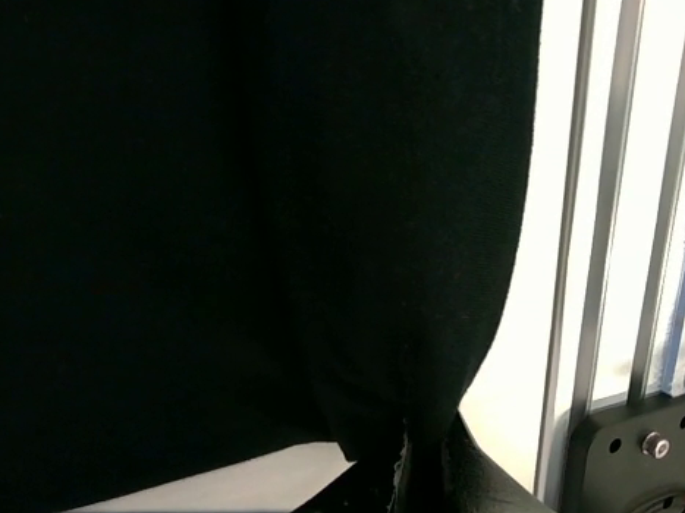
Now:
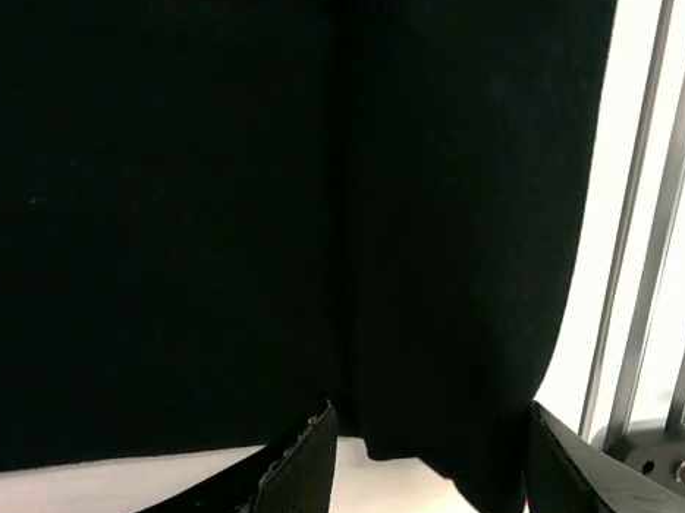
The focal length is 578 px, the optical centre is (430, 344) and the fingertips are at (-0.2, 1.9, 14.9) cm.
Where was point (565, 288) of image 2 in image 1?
[508, 264]
